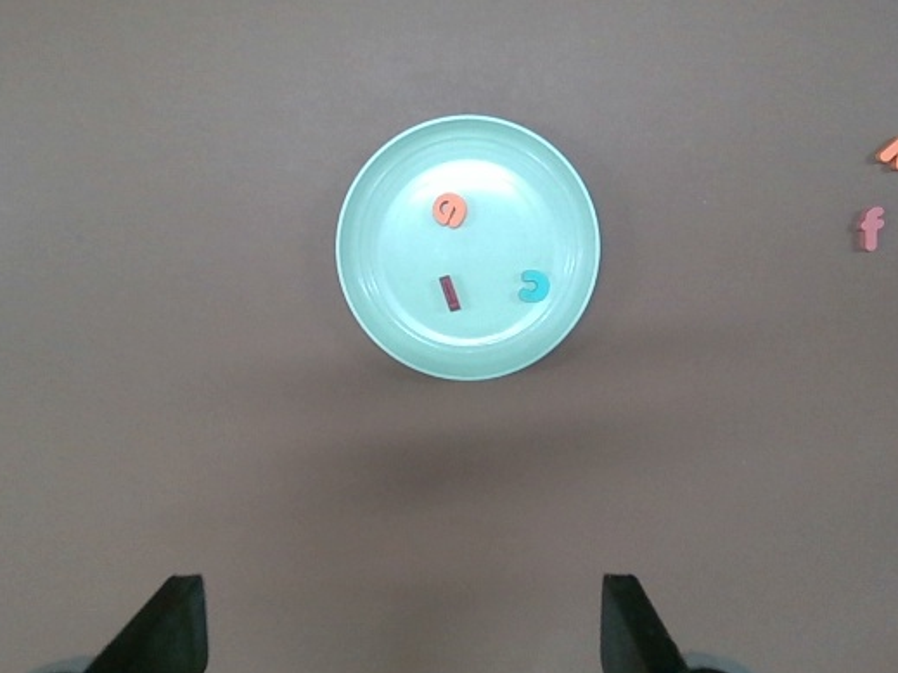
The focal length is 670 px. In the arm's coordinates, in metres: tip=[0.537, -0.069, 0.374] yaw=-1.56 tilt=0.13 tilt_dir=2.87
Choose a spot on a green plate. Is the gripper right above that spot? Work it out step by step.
Green plate: pixel (468, 301)
Going straight down, the gripper lands at: (452, 315)
Gap right in the image: about 0.013 m
Gap up in the image: about 0.010 m
Image right, in the arm's axes = (cos(yaw), sin(yaw)) = (cos(-1.56), sin(-1.56)) = (0.011, -1.000)
Image up, in the arm's axes = (-sin(yaw), cos(yaw)) = (1.000, 0.011)
Move = gap right * image right + gap up * image up = 0.013 * (0.011, -1.000) + 0.010 * (1.000, 0.011) = (0.010, -0.013) m
Goal = tip + move = (0.537, -0.069) + (0.010, -0.013) = (0.547, -0.082) m
Length of the move = sqrt(0.010^2 + (-0.013)^2) = 0.016 m
Lined up (within 0.02 m)? 0.016 < 0.02, so yes
